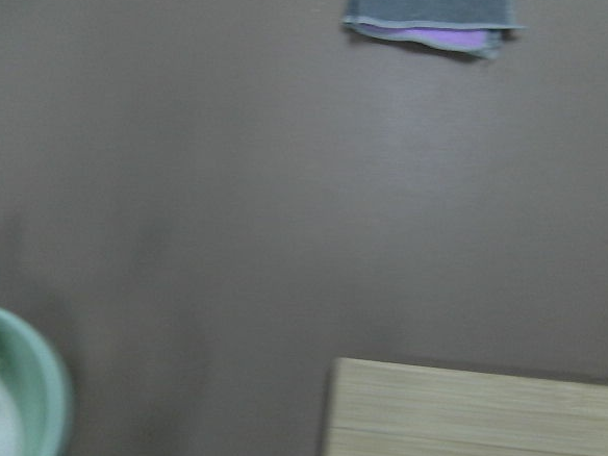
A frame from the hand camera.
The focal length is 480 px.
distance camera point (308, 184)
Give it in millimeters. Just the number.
346

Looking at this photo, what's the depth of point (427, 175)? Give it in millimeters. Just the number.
348

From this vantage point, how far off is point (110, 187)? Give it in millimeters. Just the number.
346

